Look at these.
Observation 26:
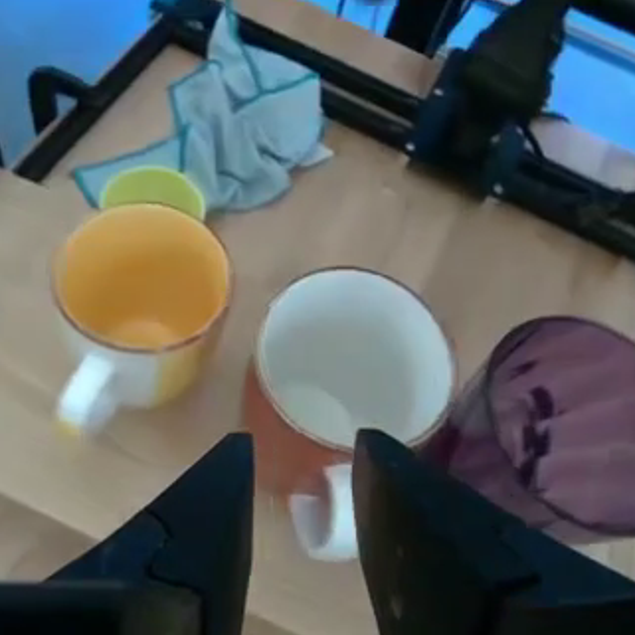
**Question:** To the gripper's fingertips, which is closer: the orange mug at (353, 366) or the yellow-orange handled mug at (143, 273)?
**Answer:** The orange mug.

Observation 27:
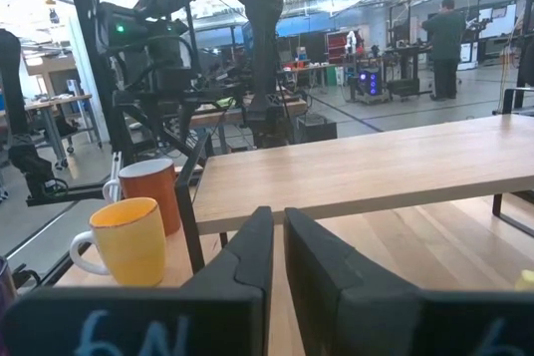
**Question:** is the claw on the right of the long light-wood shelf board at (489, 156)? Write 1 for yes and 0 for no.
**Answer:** 0

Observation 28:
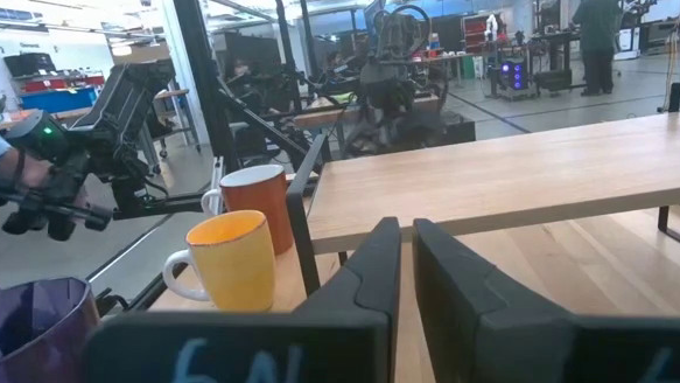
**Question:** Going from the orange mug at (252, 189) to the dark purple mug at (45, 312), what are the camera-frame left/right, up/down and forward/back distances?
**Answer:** Left: 4.5 cm / down: 6.9 cm / back: 28.0 cm.

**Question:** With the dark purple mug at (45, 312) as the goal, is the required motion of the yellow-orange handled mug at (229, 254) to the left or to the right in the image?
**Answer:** Left.

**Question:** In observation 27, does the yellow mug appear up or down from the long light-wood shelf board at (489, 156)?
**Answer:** Down.

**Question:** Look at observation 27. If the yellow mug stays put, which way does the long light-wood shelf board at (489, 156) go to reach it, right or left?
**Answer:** Left.

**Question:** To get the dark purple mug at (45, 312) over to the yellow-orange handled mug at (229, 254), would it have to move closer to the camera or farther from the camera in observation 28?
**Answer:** Farther.

